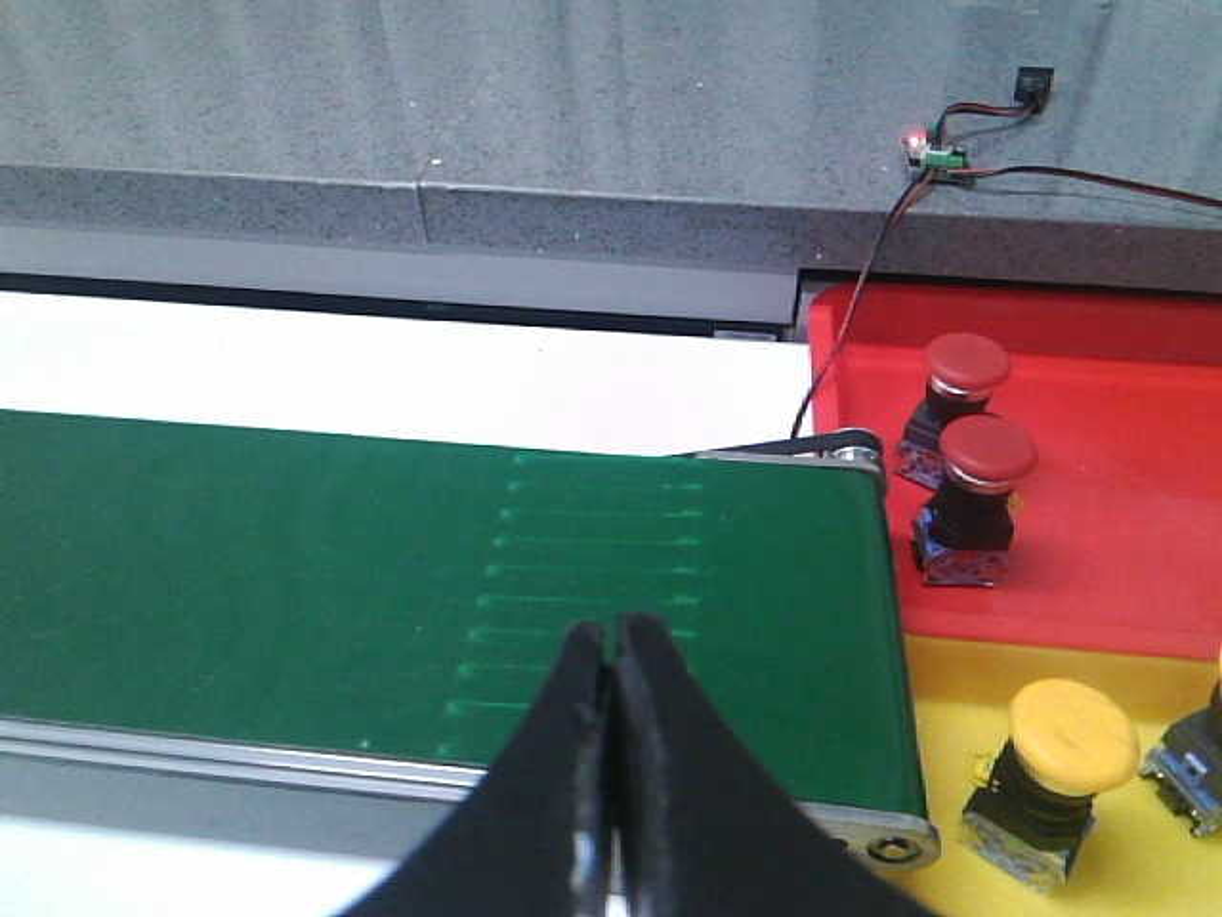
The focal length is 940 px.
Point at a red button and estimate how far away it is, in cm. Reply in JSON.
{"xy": [969, 362], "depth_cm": 43.5}
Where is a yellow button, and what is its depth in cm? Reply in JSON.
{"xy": [1075, 740], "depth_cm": 29.3}
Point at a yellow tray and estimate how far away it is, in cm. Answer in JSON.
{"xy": [1142, 868], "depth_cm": 33.9}
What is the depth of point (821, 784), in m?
0.29
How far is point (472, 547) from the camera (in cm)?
36.6
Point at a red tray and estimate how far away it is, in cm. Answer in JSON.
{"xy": [1114, 386], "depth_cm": 53.6}
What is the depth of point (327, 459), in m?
0.40
